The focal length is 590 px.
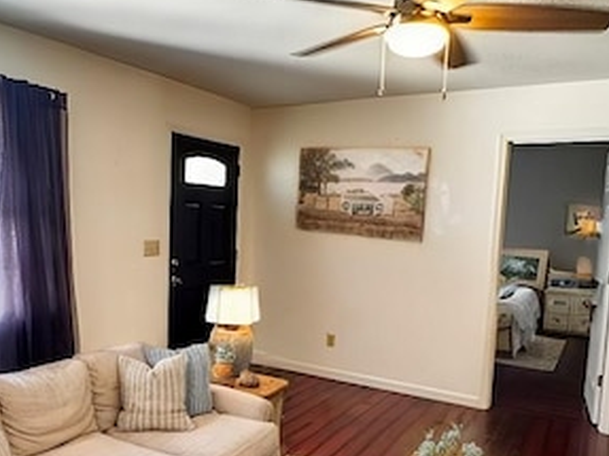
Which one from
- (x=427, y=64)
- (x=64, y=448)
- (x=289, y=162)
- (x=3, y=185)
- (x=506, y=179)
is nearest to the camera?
(x=64, y=448)

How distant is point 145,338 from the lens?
442cm

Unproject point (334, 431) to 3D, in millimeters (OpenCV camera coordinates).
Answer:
(206, 1471, 4091)

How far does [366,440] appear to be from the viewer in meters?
3.96

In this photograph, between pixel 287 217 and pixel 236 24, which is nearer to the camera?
pixel 236 24

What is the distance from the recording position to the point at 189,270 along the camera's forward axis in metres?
4.96

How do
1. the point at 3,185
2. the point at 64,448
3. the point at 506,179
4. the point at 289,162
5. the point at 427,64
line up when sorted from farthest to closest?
1. the point at 289,162
2. the point at 506,179
3. the point at 427,64
4. the point at 3,185
5. the point at 64,448

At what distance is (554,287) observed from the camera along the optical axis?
26.3ft

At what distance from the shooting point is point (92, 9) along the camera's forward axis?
120 inches

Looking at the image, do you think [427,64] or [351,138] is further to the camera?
[351,138]

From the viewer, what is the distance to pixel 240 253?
18.6 ft

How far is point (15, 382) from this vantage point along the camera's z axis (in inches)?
99.8

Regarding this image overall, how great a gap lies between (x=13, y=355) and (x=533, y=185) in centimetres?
743

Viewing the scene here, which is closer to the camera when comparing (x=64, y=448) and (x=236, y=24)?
(x=64, y=448)

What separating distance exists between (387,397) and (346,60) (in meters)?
2.75

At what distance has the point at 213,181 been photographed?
5250 mm

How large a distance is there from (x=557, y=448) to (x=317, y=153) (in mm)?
3072

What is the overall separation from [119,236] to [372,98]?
2.43 m

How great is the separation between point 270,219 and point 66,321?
2.52 m

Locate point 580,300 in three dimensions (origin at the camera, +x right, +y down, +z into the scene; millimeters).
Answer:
(3583, 977, 7722)

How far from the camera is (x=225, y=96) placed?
17.1 feet

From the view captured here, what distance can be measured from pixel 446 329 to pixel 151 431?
2.82 metres

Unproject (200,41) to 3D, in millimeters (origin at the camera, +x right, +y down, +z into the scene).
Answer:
(-624, -1087, 3543)
